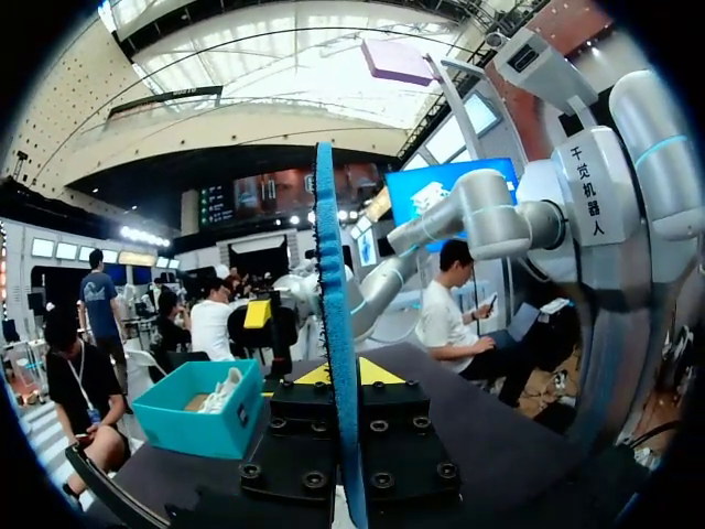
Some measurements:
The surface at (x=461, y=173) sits 5ft from the camera.
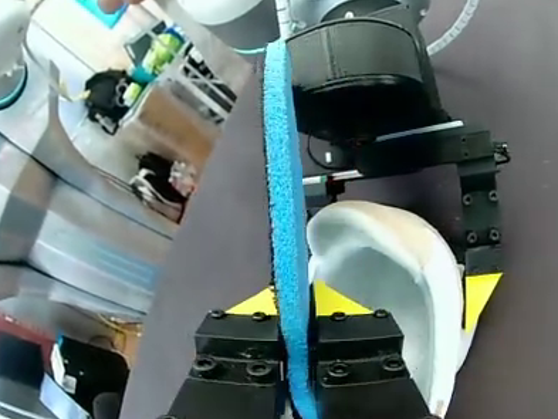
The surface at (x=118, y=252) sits 2ft from the camera.
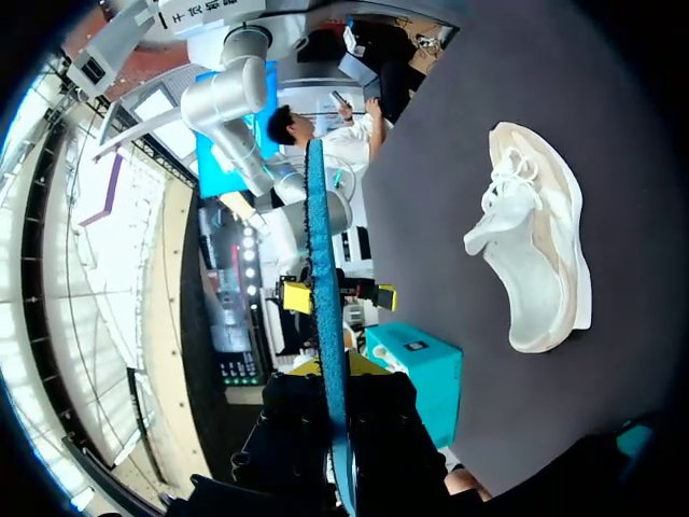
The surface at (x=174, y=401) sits 13ft from the camera.
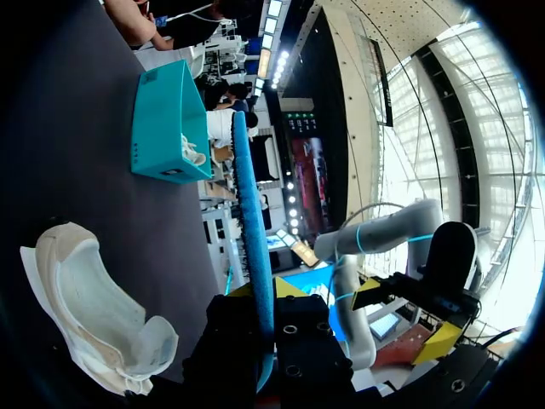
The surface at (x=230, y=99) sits 6ft from the camera.
